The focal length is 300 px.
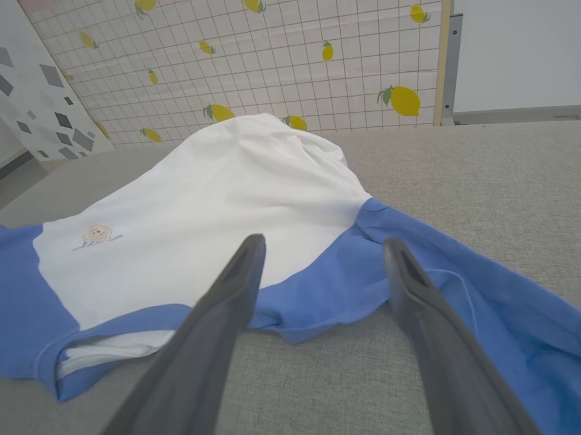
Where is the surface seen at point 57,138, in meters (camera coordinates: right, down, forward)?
(-1.009, -0.345, 1.342)

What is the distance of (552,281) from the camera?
7.38 inches

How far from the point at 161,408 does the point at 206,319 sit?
0.069 feet

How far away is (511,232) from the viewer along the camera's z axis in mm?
223

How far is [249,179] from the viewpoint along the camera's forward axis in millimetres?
314

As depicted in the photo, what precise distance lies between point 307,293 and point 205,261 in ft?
0.32

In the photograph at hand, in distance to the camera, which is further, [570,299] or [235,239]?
[235,239]

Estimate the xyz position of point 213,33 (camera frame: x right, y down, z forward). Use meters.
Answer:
(-0.217, -0.525, 0.859)

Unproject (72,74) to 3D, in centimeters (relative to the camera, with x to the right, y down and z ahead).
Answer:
(-77.2, -51.0, 108.9)

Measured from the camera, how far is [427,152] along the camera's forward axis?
336 mm

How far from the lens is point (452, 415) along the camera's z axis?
5.8 centimetres

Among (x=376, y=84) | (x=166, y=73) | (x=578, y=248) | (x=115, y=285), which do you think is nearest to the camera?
(x=578, y=248)

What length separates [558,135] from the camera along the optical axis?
0.31 metres

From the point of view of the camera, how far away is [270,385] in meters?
0.19

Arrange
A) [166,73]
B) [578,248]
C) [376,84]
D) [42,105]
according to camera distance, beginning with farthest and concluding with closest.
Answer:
[42,105] > [166,73] > [376,84] > [578,248]

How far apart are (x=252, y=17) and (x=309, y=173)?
0.73m

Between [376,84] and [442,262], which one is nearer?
[442,262]

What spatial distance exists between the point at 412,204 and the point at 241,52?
803mm

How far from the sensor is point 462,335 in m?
0.07

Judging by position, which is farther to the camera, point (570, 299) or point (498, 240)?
point (498, 240)

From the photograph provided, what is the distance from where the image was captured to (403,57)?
29.65 inches

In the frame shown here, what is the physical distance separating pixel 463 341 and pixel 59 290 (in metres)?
0.32

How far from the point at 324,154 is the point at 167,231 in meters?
0.17
